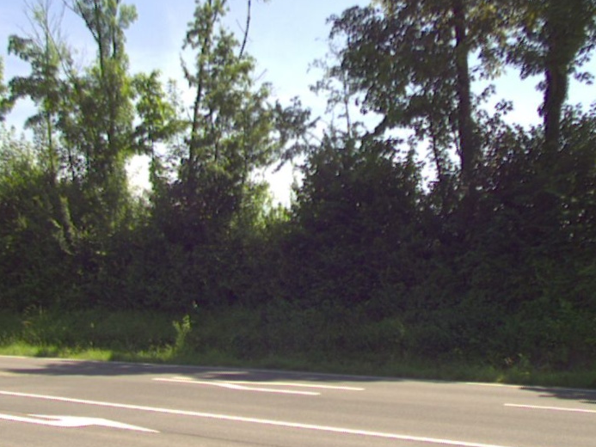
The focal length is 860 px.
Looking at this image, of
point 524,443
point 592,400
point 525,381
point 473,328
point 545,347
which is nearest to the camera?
point 524,443

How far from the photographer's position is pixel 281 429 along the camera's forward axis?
961 cm

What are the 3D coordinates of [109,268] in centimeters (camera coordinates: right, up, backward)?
(-654, -151, -2941)

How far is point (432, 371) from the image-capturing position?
17508mm

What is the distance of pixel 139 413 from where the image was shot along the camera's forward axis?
438 inches

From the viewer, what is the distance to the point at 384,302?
22470mm

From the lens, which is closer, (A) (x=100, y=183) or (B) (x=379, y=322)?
(B) (x=379, y=322)

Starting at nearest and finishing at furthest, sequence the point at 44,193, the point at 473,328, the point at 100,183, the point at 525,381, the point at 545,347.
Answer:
the point at 525,381, the point at 545,347, the point at 473,328, the point at 100,183, the point at 44,193

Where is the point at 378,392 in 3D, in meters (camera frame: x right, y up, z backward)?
(1.29, -2.63, -13.68)

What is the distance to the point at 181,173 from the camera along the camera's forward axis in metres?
28.8

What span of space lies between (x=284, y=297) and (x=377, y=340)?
4121 millimetres

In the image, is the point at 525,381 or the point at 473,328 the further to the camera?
the point at 473,328

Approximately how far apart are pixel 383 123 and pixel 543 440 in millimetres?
14401

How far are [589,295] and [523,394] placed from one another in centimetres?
665

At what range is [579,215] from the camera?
20453 mm

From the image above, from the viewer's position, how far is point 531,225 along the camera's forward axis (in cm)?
2088

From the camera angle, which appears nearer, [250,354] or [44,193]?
[250,354]

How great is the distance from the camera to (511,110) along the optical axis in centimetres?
2309

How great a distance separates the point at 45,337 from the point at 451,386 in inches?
695

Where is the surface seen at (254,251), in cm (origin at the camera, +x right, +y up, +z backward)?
(-133, -82, -2590)

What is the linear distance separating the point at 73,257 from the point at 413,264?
13.6 meters

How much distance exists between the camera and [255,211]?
2693cm

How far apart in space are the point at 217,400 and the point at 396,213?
12.2 metres
